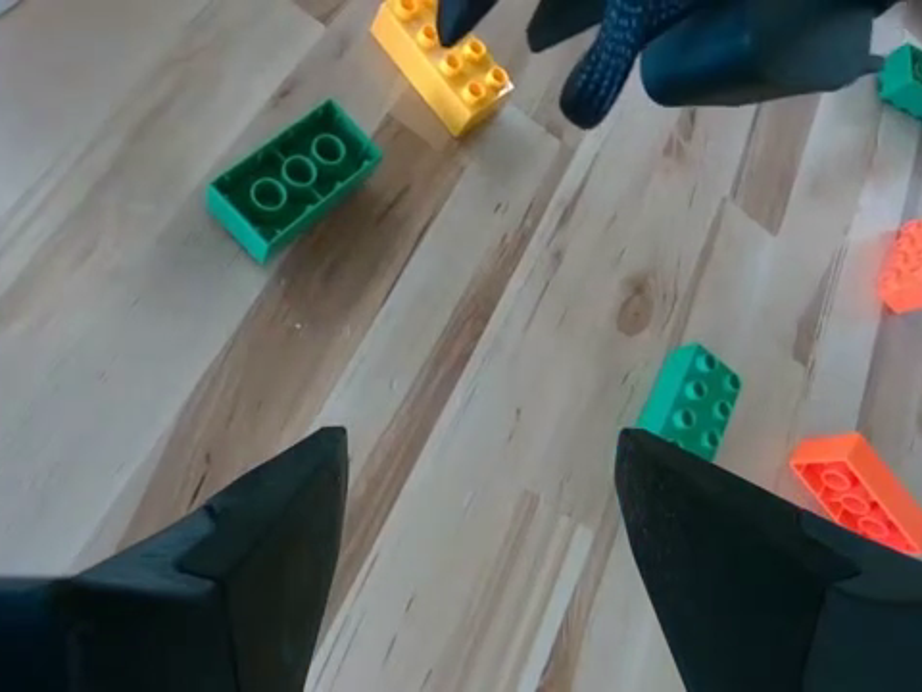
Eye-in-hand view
Increasing the gripper's distance from the green block at pixel (292, 179) requires a lateral move to the right.
the on-screen vertical direction for getting the yellow block at pixel (463, 85) to the red-orange block at pixel (921, 275) is down
Shifting the green block at pixel (292, 179) onto where the yellow block at pixel (463, 85) is means going, along the camera's axes, 6.9 centimeters to the right, 5.2 centimeters up and 3.5 centimeters forward.
